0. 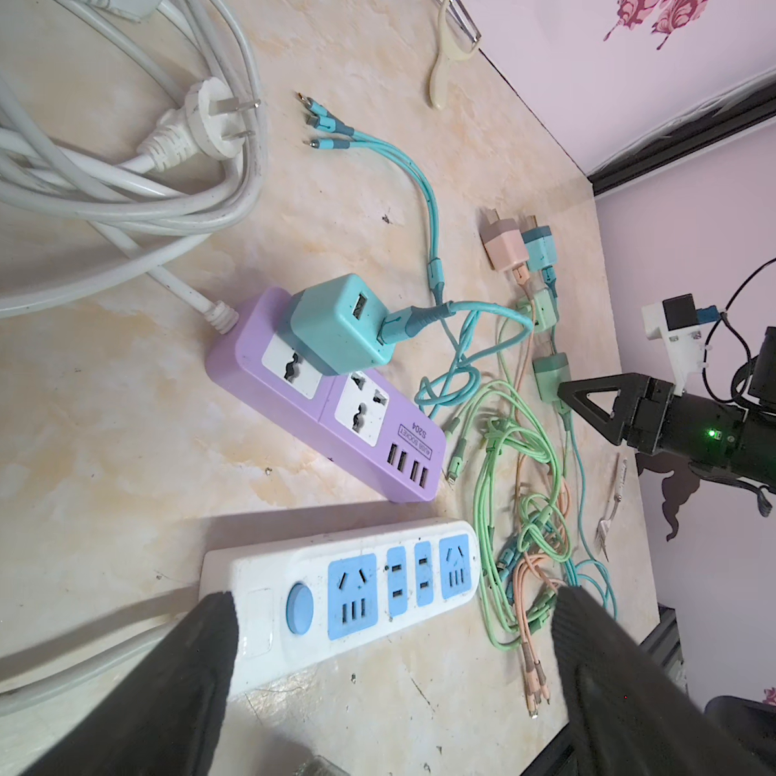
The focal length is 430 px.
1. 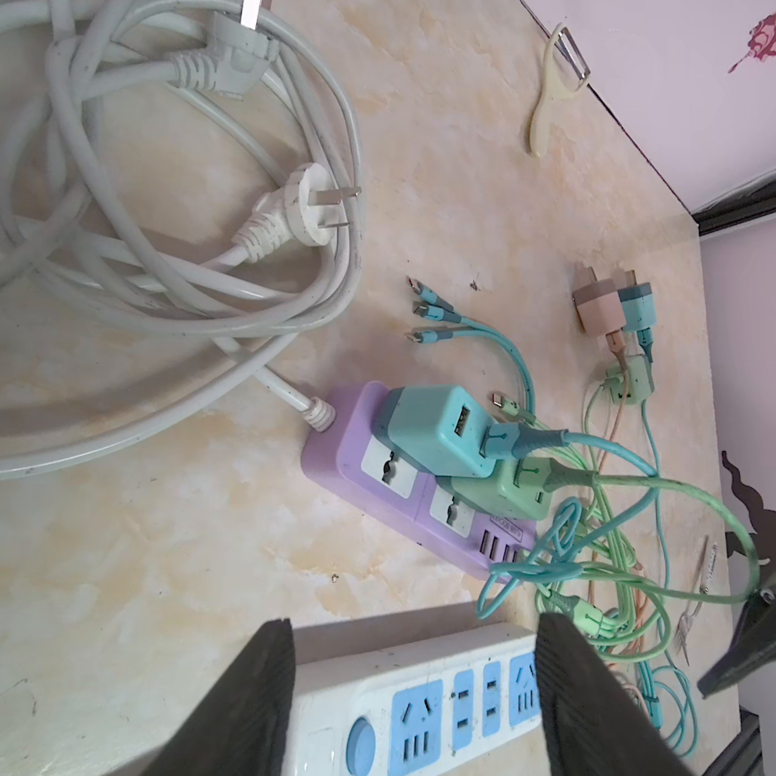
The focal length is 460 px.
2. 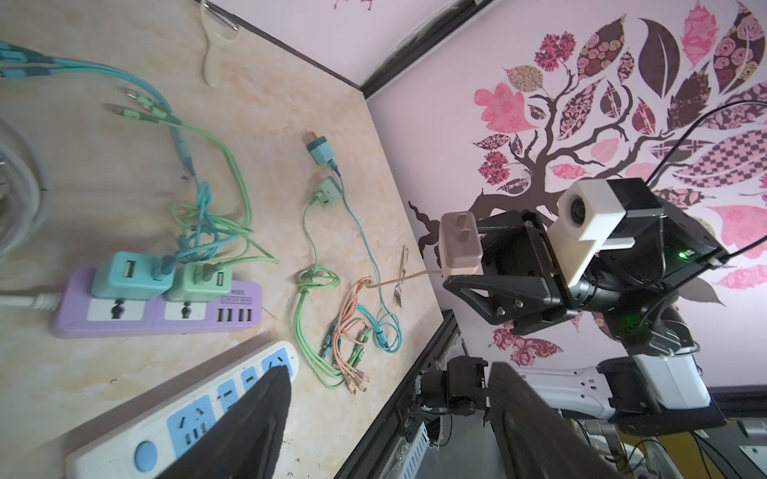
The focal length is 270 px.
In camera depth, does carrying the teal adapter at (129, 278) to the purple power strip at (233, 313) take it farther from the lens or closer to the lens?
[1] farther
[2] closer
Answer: [1] farther
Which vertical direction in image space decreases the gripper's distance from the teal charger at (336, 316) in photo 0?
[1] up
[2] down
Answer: [1] up
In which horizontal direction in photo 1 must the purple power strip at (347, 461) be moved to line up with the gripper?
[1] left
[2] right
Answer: [2] right
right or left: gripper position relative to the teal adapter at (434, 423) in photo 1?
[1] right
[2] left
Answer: [2] left
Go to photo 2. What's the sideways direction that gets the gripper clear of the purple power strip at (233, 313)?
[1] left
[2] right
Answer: [2] right
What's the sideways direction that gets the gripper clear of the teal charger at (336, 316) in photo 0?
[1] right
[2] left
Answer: [1] right
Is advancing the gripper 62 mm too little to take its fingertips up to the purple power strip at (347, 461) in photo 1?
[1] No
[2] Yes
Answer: [2] Yes
